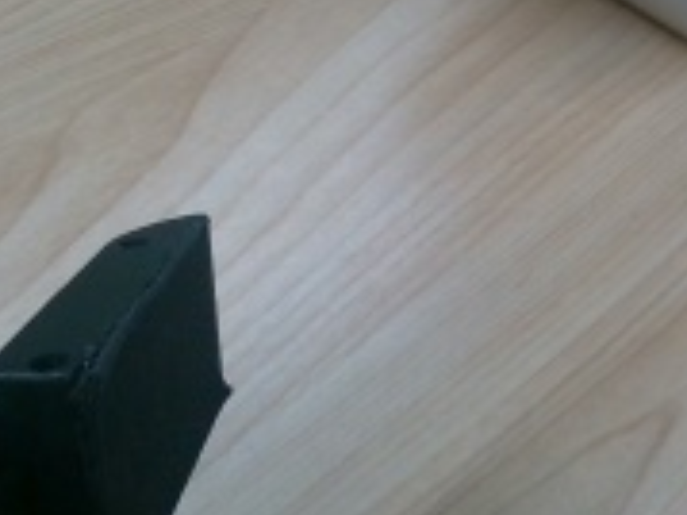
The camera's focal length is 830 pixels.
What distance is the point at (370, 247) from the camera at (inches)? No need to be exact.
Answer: The point at (370, 247) sits about 7 in away.
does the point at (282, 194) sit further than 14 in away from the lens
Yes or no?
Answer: no
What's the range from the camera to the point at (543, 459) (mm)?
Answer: 144 mm, roughly.
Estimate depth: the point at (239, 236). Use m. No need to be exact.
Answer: Estimated at 0.17 m.
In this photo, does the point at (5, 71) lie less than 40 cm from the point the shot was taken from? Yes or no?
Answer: yes
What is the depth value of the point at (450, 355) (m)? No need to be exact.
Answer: Depth: 0.16 m.
